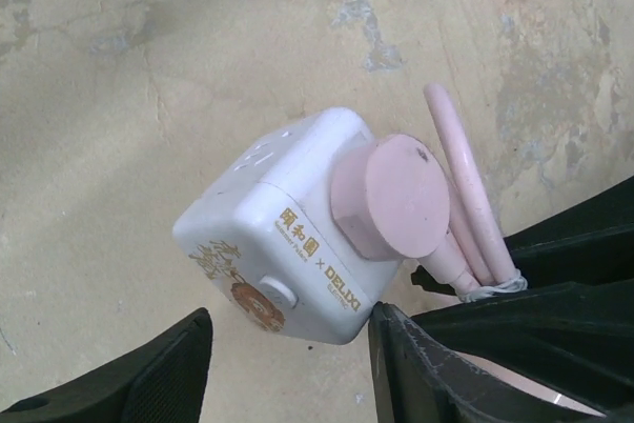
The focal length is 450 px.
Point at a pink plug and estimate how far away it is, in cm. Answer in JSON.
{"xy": [389, 197], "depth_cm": 12.2}
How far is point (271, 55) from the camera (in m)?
0.29
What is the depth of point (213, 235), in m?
0.13
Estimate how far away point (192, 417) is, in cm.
12.1
